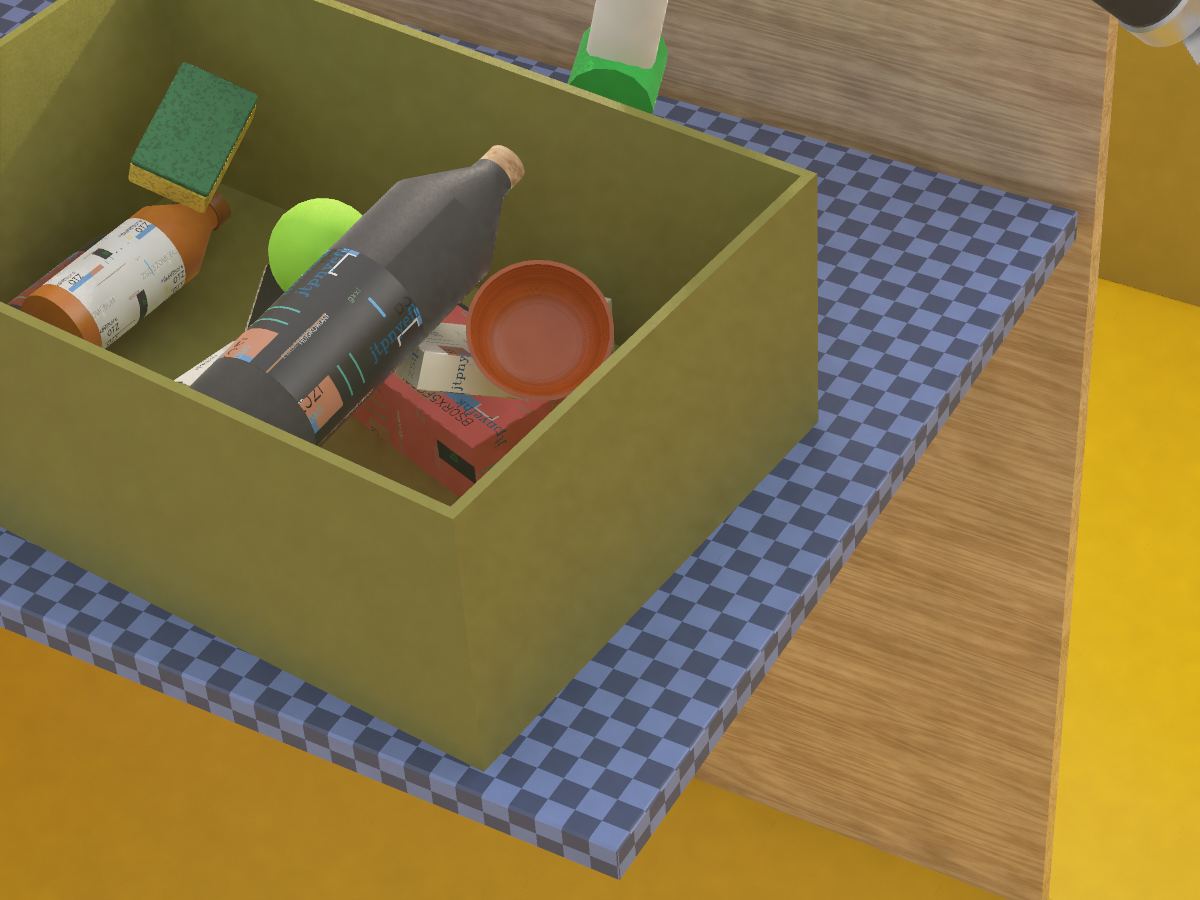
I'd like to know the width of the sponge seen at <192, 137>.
0.07 meters.

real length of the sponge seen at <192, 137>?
0.10 meters.

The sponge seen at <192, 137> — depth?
2.10 meters.

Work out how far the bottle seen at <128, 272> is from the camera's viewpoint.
2.05 meters.

